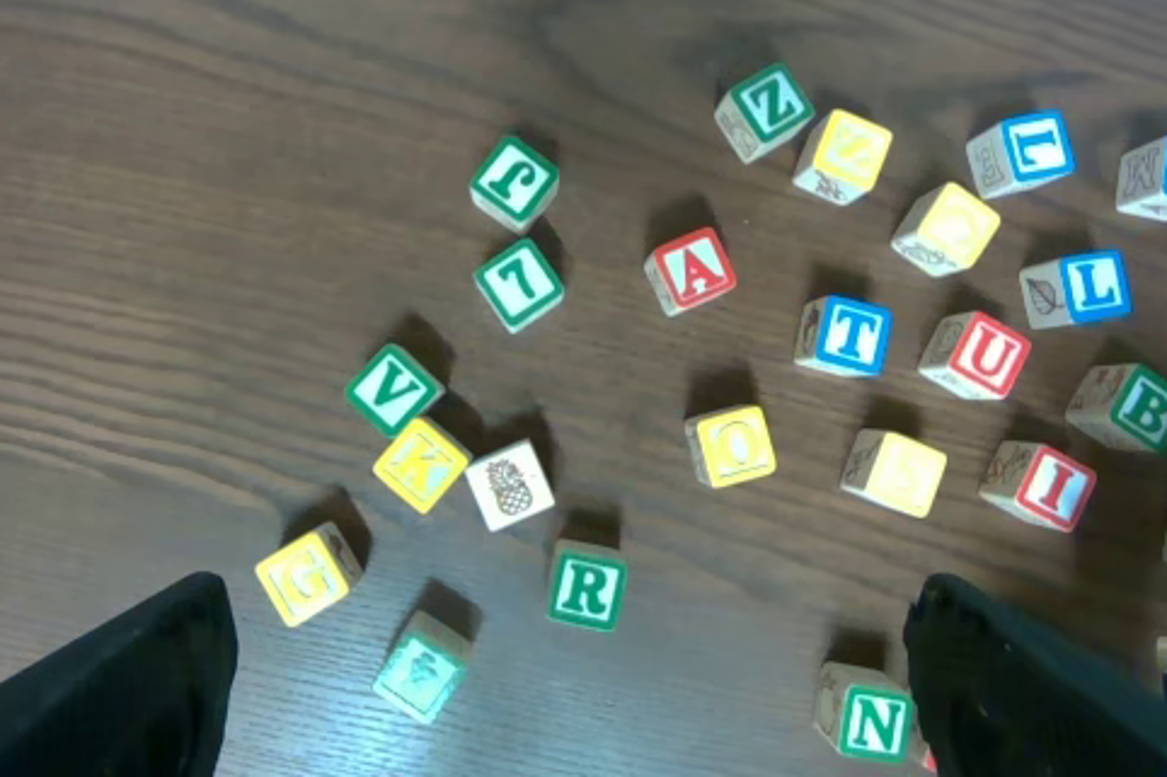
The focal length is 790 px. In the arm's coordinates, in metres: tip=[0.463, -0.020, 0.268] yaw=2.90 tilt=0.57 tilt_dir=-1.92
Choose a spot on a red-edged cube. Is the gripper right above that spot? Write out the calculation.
Red-edged cube: at (691, 277)
Where the gripper would land: (521, 482)
Offset right in the picture ≈ 0.074 m
Offset up in the picture ≈ 0.090 m
Picture right, in the arm's axes = (cos(yaw), sin(yaw)) = (cos(2.90), sin(2.90)) = (-0.971, 0.239)
Picture up, in the arm's axes = (-sin(yaw), cos(yaw)) = (-0.239, -0.971)
Move = offset right * picture right + offset up * picture up = 0.074 * (-0.971, 0.239) + 0.090 * (-0.239, -0.971) = (-0.093, -0.070) m
New position = tip + move = (0.463, -0.020) + (-0.093, -0.070) = (0.370, -0.090) m
Distance to move = sqrt((-0.093)^2 + (-0.070)^2) = 0.116 m
Lined up (within 0.02 m)? 0.116 >= 0.02, so no
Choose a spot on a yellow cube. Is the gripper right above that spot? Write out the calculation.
Yellow cube: at (422, 463)
Where the gripper would land: (521, 482)
Offset right in the picture ≈ -0.042 m
Offset up in the picture ≈ 0.008 m
Picture right, in the arm's axes = (cos(yaw), sin(yaw)) = (cos(2.90), sin(2.90)) = (-0.971, 0.239)
Picture up, in the arm's axes = (-sin(yaw), cos(yaw)) = (-0.239, -0.971)
Move = offset right * picture right + offset up * picture up = -0.042 * (-0.971, 0.239) + 0.008 * (-0.239, -0.971) = (0.039, -0.018) m
New position = tip + move = (0.463, -0.020) + (0.039, -0.018) = (0.502, -0.038) m
Distance to move = sqrt(0.039^2 + (-0.018)^2) = 0.043 m
Lined up (within 0.02 m)? 0.043 >= 0.02, so no
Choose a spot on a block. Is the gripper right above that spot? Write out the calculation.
Block: at (950, 223)
Where the gripper would land: (521, 482)
Offset right in the picture ≈ 0.192 m
Offset up in the picture ≈ 0.117 m
Picture right, in the arm's axes = (cos(yaw), sin(yaw)) = (cos(2.90), sin(2.90)) = (-0.971, 0.239)
Picture up, in the arm's axes = (-sin(yaw), cos(yaw)) = (-0.239, -0.971)
Move = offset right * picture right + offset up * picture up = 0.192 * (-0.971, 0.239) + 0.117 * (-0.239, -0.971) = (-0.214, -0.068) m
New position = tip + move = (0.463, -0.020) + (-0.214, -0.068) = (0.249, -0.088) m
Distance to move = sqrt((-0.214)^2 + (-0.068)^2) = 0.225 m
Lined up (within 0.02 m)? 0.225 >= 0.02, so no
